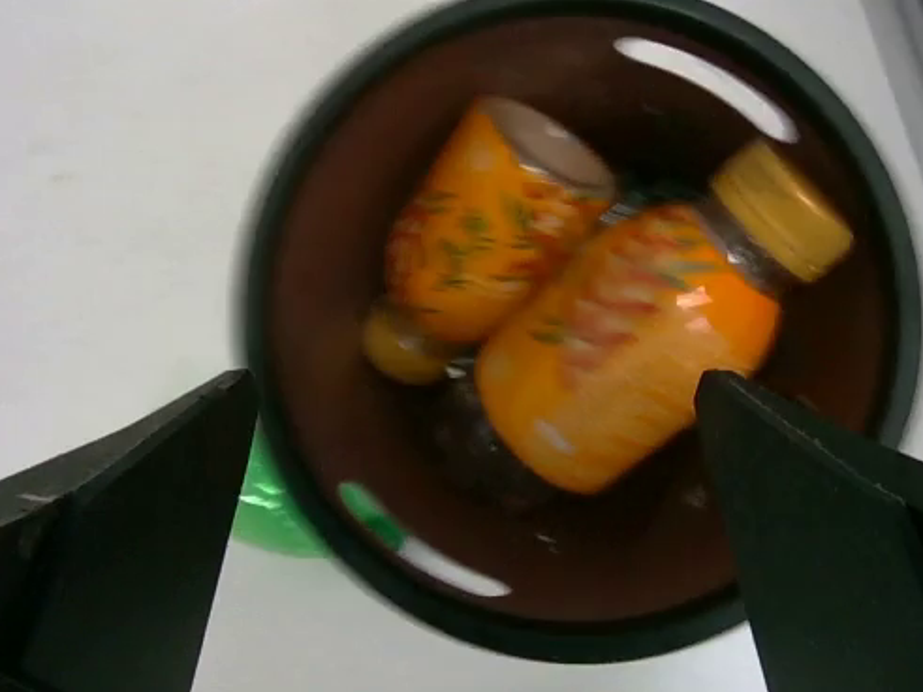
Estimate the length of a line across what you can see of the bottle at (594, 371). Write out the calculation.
Physical span ≈ 16.7 cm
Edge pixels: (462, 484), (811, 186)
Span in pixels = √((811 − 462)² + (484 − 186)²) = 459 px
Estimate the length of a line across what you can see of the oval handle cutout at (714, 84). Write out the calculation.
Physical span ≈ 5.8 cm
Edge pixels: (630, 38), (795, 130)
Span in pixels = √((795 − 630)² + (130 − 38)²) = 189 px
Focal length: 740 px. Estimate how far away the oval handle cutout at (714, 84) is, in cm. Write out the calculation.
Depth = focal length × physical span / span in pixels = 740 × 5.8 / 189 = 22.7 cm
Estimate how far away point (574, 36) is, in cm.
22.9
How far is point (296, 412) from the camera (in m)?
0.23
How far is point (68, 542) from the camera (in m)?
0.08
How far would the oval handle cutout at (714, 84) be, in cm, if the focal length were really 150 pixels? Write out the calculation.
Depth = focal length × physical span / span in pixels = 150 × 5.8 / 189 = 4.6 cm
